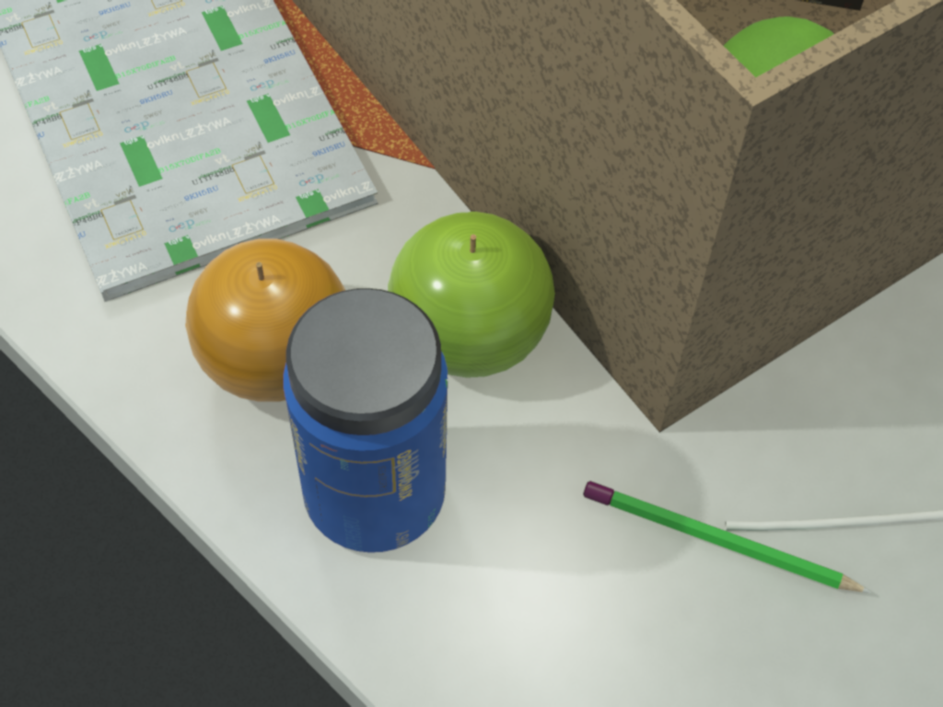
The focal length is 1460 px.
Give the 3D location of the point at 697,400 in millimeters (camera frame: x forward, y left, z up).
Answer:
(647, -100, -21)

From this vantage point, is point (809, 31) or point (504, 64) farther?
point (809, 31)

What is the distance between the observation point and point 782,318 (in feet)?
2.07

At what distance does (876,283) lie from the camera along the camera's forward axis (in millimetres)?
675

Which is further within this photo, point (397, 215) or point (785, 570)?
point (397, 215)

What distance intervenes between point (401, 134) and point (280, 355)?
0.571 feet

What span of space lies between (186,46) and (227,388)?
0.22 meters

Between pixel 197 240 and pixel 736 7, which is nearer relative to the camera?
pixel 197 240

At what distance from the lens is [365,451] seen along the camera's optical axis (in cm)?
53.0

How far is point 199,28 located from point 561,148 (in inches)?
10.06

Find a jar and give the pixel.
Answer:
(368,418)

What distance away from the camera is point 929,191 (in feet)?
2.05

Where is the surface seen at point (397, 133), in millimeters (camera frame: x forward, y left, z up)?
(732, 37, 111)

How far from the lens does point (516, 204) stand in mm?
658

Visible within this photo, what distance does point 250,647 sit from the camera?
1301mm

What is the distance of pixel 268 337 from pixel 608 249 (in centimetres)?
14.5

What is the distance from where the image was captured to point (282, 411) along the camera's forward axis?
2.132 feet

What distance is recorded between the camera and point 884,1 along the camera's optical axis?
78.5 centimetres
